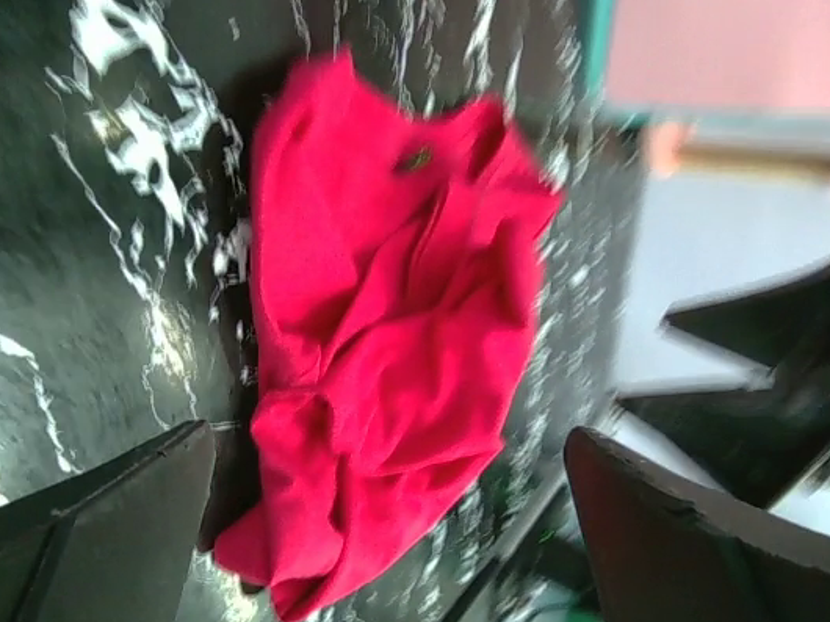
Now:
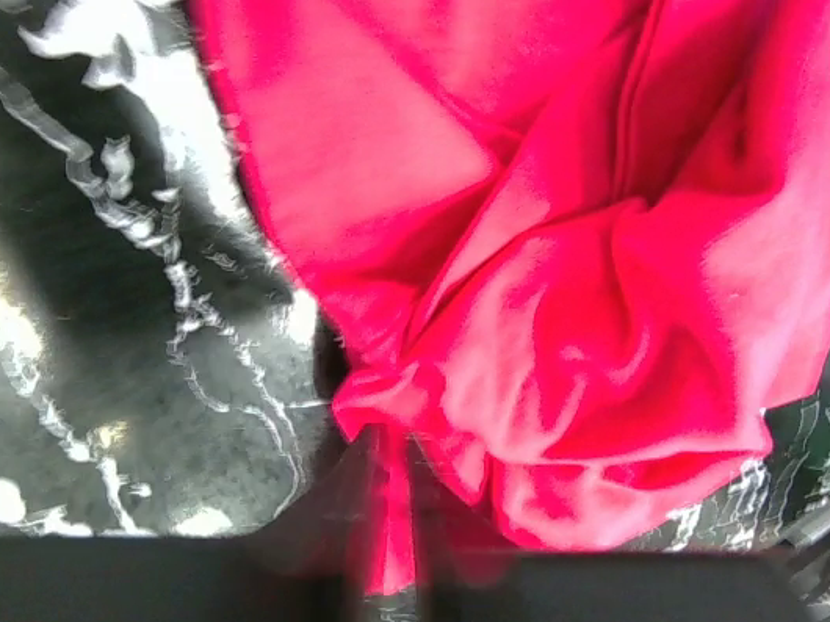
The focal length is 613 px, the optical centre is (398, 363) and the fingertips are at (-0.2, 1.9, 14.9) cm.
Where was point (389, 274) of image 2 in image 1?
[309, 331]
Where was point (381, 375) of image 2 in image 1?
[300, 397]
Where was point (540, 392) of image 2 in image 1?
[382, 423]
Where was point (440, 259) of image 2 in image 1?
[333, 328]
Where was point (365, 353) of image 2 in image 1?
[296, 378]
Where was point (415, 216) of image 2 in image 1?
[321, 299]
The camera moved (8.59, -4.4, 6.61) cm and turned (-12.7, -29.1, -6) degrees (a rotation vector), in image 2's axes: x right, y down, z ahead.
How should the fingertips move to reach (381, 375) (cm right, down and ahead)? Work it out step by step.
Match in image 1: (300, 397)
Lens distortion: small
Without the rotation = (300, 397) rotated by (12.7, 29.1, 6) degrees = (627, 262)
Parallax in x = 627 - 381 = 246 px
Pixels from centre = 627 - 398 = 229 px
Depth = (focal length · move right - pixels from centre · move ahead) / parallax = (613 · 8.59 - 229 · 6.61) / 246 = (5265.67 - 1513.69) / 246 = 3751.98 / 246 = 15.3 cm
Right of the camera = (x - centre x) · depth / focal length = (381 - 398) · 15.3 / 613 = -0.4 cm
Down from the camera = (y - centre y) · depth / focal length = (375 - 363) · 15.3 / 613 = 0.3 cm
Offset = (right, down, depth) - fingertips = (-0.4, 0.3, 15.3) - (-0.2, 1.9, 14.9) = (-0.2, -1.6, 0.4) cm
If I closed now, would that point be between the fingertips? maybe
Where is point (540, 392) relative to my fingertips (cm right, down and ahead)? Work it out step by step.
Match in image 1: (382, 423)
Lens distortion: small
Without the rotation = (382, 423) rotated by (12.7, 29.1, 6) degrees = (720, 299)
Parallax in x = 720 - 540 = 180 px
Pixels from centre = 720 - 398 = 322 px
Depth = (focal length · move right - pixels from centre · move ahead) / parallax = (613 · 8.59 - 322 · 6.61) / 180 = (5265.67 - 2128.42) / 180 = 3137.25 / 180 = 17.4 cm
Right of the camera = (x - centre x) · depth / focal length = (540 - 398) · 17.4 / 613 = 4.0 cm
Down from the camera = (y - centre y) · depth / focal length = (392 - 363) · 17.4 / 613 = 0.8 cm
Offset = (right, down, depth) - fingertips = (4.0, 0.8, 17.4) - (-0.2, 1.9, 14.9) = (4.2, -1.1, 2.5) cm
If I closed now, would that point be between the fingertips? no
